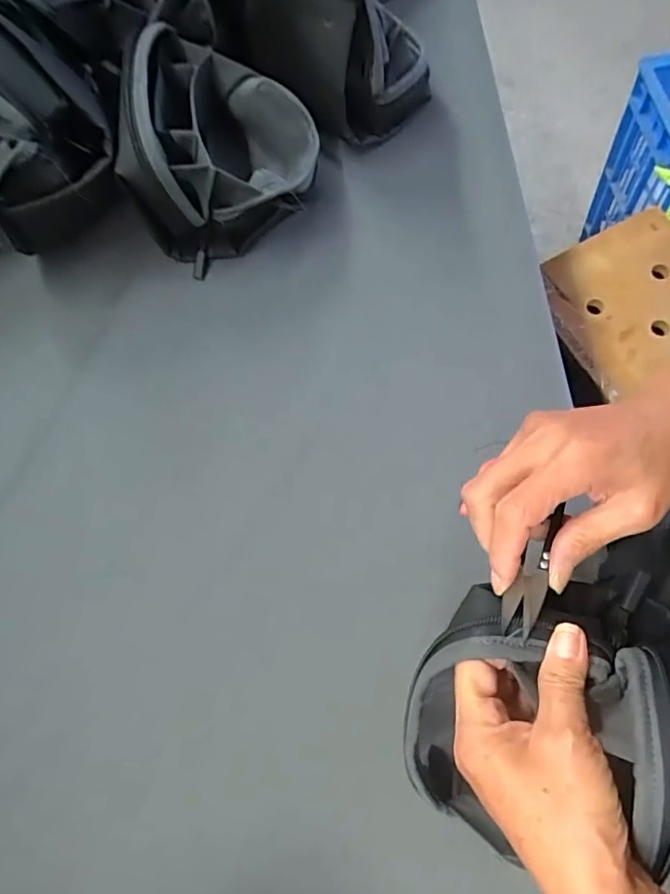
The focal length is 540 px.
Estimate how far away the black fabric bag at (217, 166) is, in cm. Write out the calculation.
Endpoints: (129, 42), (293, 208)
Physical span ≈ 20.5 cm
Span in the image = √((293 − 129)² + (208 − 42)²) = 233 px
Depth = focal length × physical span / span in the image = 540 × 20.5 / 233 = 47.5 cm
